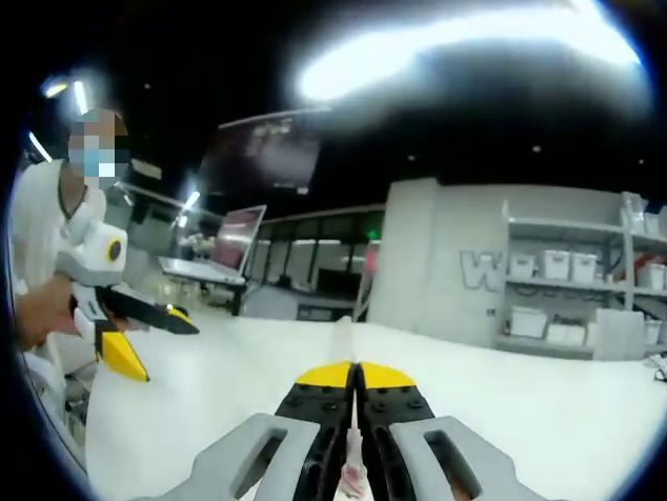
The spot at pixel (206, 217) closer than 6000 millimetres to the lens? Yes.
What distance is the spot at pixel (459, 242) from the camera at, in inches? 101.8 inches.
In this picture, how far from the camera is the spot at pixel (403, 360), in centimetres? 56.2 centimetres.
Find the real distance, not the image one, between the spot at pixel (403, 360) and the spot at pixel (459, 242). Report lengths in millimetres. 2520 millimetres.
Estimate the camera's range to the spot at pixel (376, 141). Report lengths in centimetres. 271.3 centimetres.
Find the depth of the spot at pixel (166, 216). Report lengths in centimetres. 390.6 centimetres.
